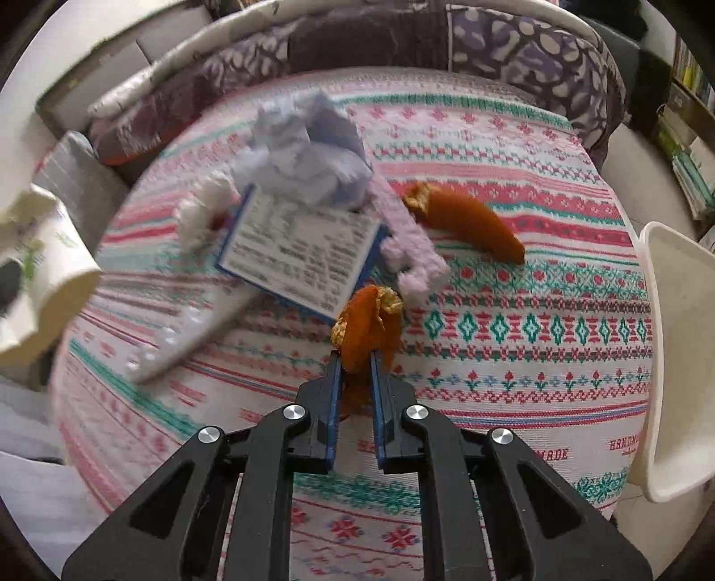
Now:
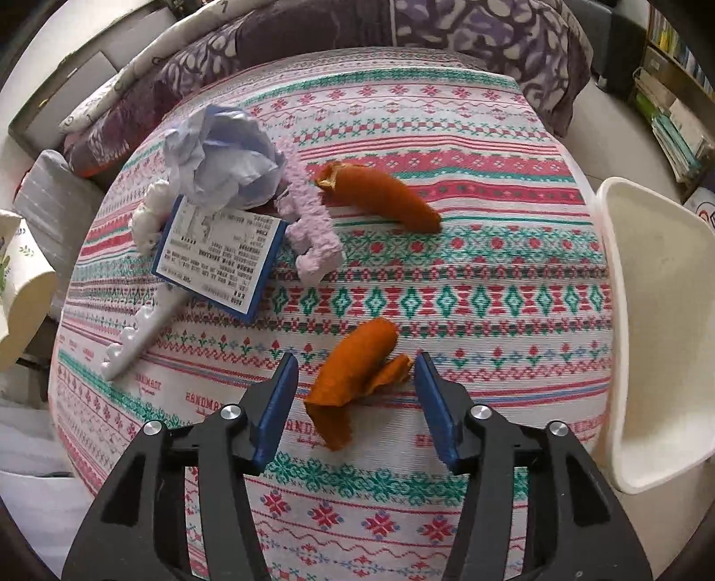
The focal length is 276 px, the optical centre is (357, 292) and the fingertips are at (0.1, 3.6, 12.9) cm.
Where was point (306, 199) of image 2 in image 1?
[397, 216]
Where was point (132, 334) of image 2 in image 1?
[172, 337]
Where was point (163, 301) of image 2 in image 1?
[217, 303]
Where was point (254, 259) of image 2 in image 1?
[351, 263]
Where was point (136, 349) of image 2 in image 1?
[178, 354]
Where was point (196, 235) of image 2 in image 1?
[275, 230]
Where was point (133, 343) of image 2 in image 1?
[173, 347]
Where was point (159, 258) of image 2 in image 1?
[223, 251]
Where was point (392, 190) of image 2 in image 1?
[483, 218]
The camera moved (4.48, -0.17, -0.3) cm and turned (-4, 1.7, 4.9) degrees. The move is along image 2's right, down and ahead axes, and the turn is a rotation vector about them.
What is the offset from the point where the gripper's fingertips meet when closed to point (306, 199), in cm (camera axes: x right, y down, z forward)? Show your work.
Same point in image 1: (397, 216)
Lens distortion: small
Without the rotation = (397, 216) rotated by (4, -1.7, -4.9) degrees = (382, 192)
Parallax in x = 382 - 306 = 76 px
Pixels from centre = 382 - 357 = 25 px
Depth = (focal length · move right - pixels from centre · move ahead) / parallax = (276 · 4.48 - 25 · (-0.3)) / 76 = (1236.48 - (-7.5)) / 76 = 1243.98 / 76 = 16.4 cm
Right of the camera ≈ -3.2 cm
Down from the camera ≈ -5.8 cm
Offset = (right, down, depth) - fingertips = (-3.2, -5.8, 16.4) - (0.1, 3.6, 12.9) = (-3.3, -9.4, 3.5) cm
Between the fingers? no
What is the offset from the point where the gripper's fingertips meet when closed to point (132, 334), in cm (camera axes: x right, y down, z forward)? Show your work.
Same point in image 1: (172, 337)
Lens distortion: too large to triangulate
Depth by eye ≈ 15.7 cm
Right of the camera ≈ -17.2 cm
Down from the camera ≈ 3.3 cm
Offset = (right, down, depth) - fingertips = (-17.2, 3.3, 15.7) - (0.1, 3.6, 12.9) = (-17.3, -0.3, 2.8) cm
Between the fingers? no
